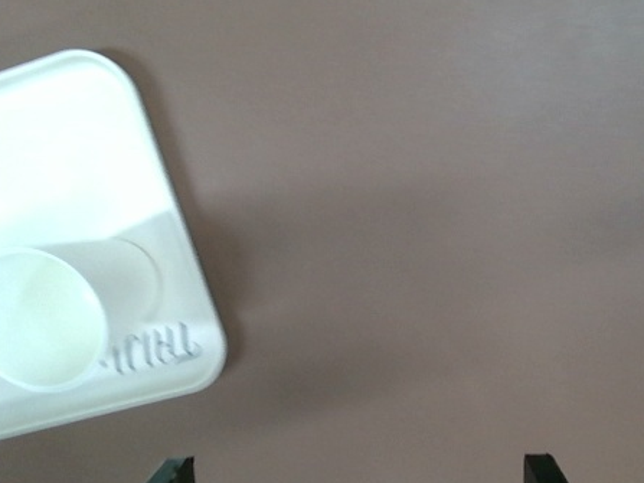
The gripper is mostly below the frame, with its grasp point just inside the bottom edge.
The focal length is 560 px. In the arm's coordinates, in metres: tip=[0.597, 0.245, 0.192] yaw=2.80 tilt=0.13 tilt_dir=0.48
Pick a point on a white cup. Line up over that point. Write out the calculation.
White cup: pixel (20, 330)
Spot straight below the gripper: (404, 290)
Offset right in the picture ≈ -0.223 m
Offset up in the picture ≈ -0.014 m
Picture right, in the arm's axes = (cos(yaw), sin(yaw)) = (cos(2.80), sin(2.80)) = (-0.942, 0.335)
Picture up, in the arm's axes = (-sin(yaw), cos(yaw)) = (-0.335, -0.942)
Move = offset right · picture right + offset up · picture up = -0.223 · (-0.942, 0.335) + (-0.014) · (-0.335, -0.942) = (0.215, -0.062) m
New position = tip + move = (0.597, 0.245) + (0.215, -0.062) = (0.812, 0.183) m
Length of the move = √(0.215² + (-0.062)²) = 0.224 m
Already lined up (within 0.02 m)? 0.224 ≥ 0.02, so no
